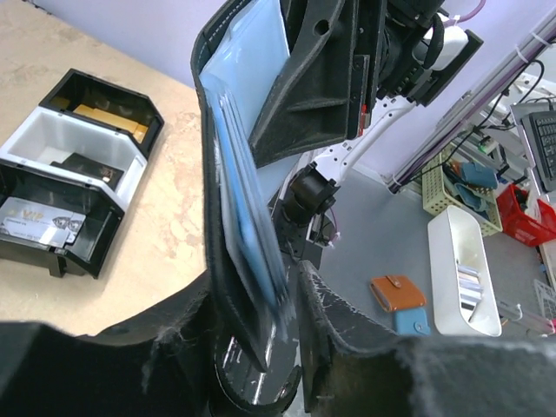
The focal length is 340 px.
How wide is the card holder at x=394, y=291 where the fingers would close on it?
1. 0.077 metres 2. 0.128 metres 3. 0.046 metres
1
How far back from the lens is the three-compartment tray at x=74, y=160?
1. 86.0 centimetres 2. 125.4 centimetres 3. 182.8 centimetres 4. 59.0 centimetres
4
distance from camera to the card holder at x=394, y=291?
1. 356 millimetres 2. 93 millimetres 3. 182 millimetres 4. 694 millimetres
4
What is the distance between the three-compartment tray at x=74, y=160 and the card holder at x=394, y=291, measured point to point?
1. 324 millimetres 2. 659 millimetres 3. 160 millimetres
2
